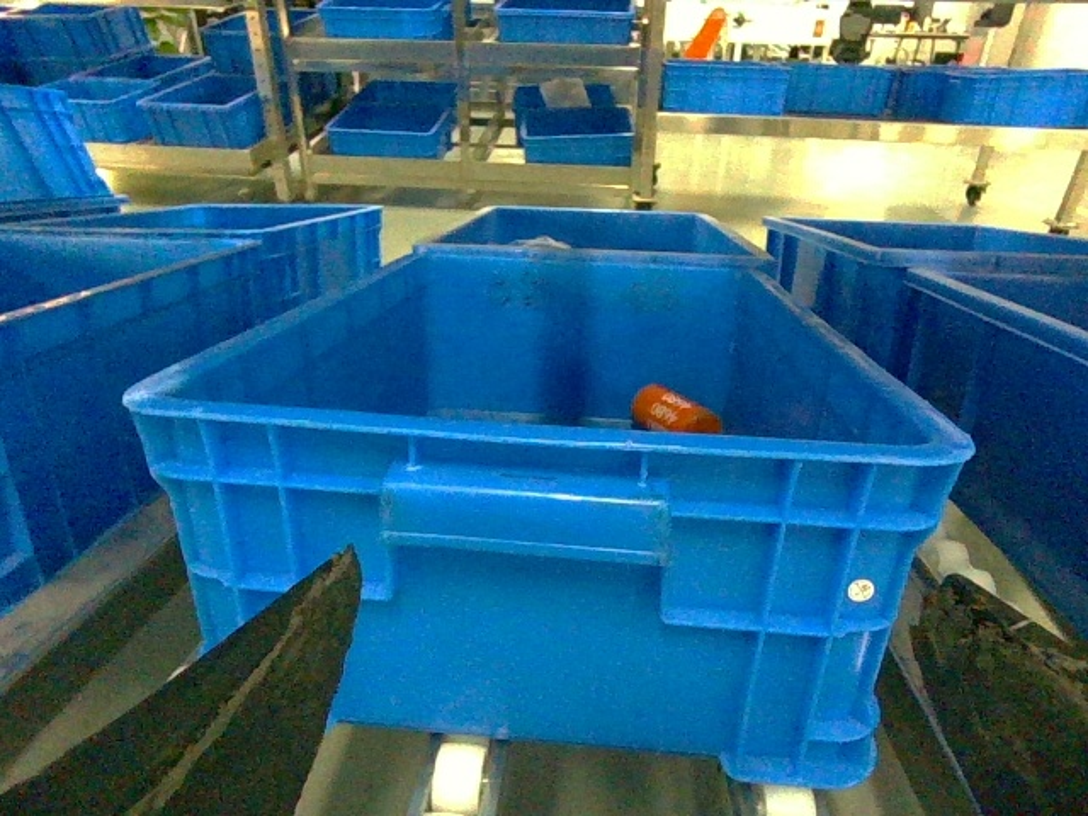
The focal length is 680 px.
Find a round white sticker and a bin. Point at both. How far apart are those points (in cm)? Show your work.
Round white sticker: at (857, 589), depth: about 26.4 cm
Bin: at (512, 461), depth: about 24.6 cm
Gap across the image: about 14.2 cm
Depth gap = 26.4 - 24.6 = 1.8 cm
Distance = sqrt(gap across the image^2 + depth gap^2) = sqrt(14.2^2 + 1.8^2) = 14.3 cm
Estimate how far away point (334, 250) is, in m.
0.900
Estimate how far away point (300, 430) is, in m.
0.250
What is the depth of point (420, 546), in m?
0.265
